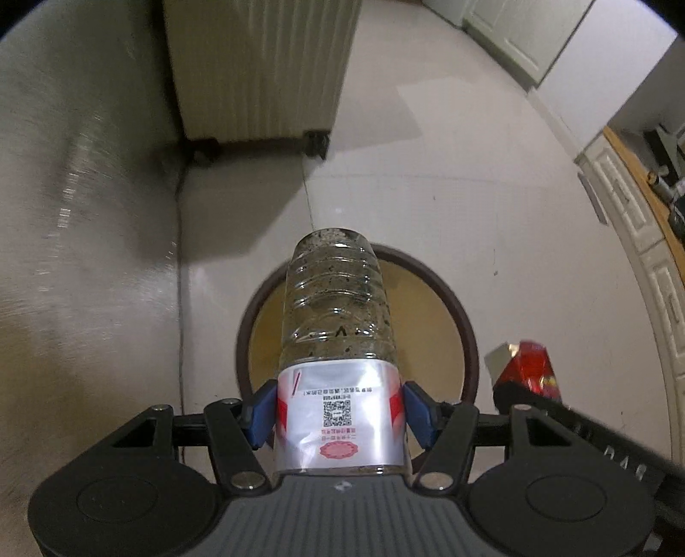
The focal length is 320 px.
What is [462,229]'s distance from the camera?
0.72 m

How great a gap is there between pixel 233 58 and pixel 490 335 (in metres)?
0.76

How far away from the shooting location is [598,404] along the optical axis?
0.63m

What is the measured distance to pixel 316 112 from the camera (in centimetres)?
59.4

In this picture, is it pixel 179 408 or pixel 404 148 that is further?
pixel 404 148

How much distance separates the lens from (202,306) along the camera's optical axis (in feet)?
1.82

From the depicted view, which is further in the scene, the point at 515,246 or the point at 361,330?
the point at 515,246

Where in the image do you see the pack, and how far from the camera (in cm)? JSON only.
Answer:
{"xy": [529, 371], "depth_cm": 16.7}

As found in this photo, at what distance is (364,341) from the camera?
0.14 m

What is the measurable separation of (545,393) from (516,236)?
735 millimetres

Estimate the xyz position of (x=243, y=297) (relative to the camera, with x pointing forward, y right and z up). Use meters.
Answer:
(0.573, -0.181, 0.029)

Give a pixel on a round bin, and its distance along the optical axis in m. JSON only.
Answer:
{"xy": [465, 326], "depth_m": 0.332}

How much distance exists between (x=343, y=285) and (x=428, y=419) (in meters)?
0.08

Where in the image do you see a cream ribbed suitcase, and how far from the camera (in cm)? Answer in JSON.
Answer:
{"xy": [257, 64], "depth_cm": 44.6}

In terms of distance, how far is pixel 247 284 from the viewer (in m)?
0.58

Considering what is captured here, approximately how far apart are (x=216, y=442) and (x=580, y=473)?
0.300 ft

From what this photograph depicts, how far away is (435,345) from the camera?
1.252ft

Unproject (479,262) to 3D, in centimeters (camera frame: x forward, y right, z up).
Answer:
(69.3, 32.1, 12.1)

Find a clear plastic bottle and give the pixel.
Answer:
(336, 309)

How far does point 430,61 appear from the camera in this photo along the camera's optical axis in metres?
1.06
